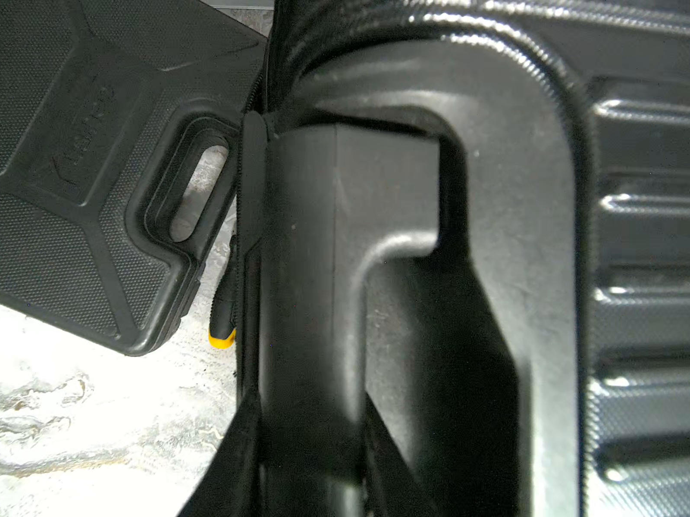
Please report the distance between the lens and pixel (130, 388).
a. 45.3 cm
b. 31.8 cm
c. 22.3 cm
c
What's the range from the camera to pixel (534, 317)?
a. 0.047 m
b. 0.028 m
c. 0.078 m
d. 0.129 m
c
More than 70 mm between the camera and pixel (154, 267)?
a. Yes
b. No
a
